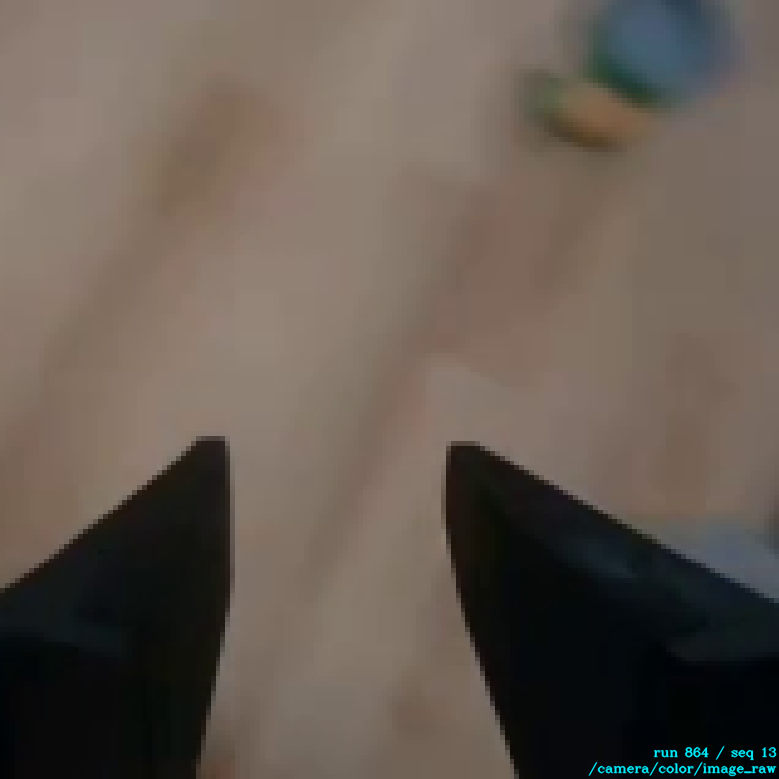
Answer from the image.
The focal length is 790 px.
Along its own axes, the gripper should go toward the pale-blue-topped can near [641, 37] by 0.15 meters right and 0.07 meters up.
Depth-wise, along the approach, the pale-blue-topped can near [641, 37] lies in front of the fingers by 0.27 meters.
